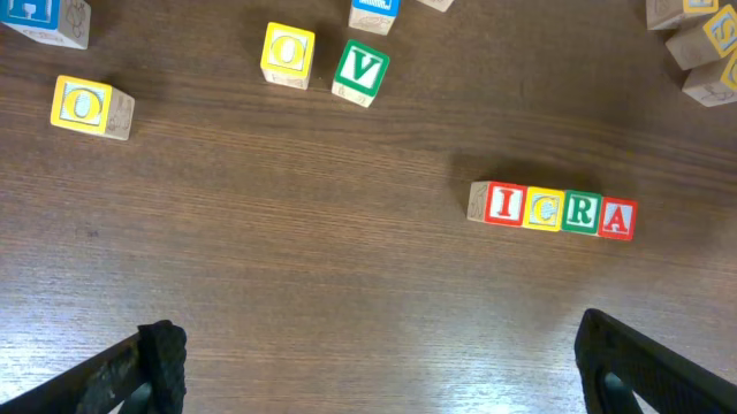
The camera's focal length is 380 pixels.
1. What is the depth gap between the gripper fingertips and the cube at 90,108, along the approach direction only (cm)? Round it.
Approx. 16 centimeters.
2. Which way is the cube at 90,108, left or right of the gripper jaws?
left
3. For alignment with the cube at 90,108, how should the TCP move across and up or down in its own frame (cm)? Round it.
Left: 17 centimeters, then up: 3 centimeters.
